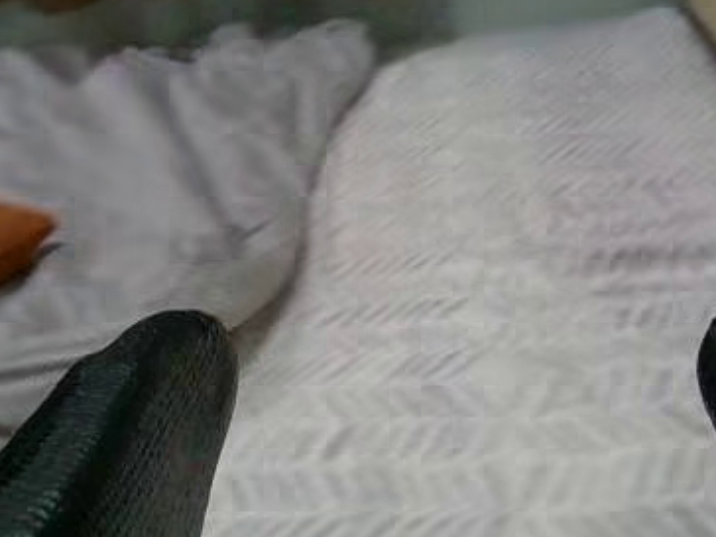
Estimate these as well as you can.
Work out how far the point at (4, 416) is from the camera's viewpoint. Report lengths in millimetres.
The camera is 492 mm from the point at (4, 416).

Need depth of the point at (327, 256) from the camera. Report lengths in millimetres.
The camera is 697 mm from the point at (327, 256).

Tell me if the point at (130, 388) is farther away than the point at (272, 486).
no

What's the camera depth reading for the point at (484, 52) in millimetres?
I'd say 1021 mm.

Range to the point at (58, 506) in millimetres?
The camera is 63 mm from the point at (58, 506).

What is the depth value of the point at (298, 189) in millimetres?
Maybe 777 mm.

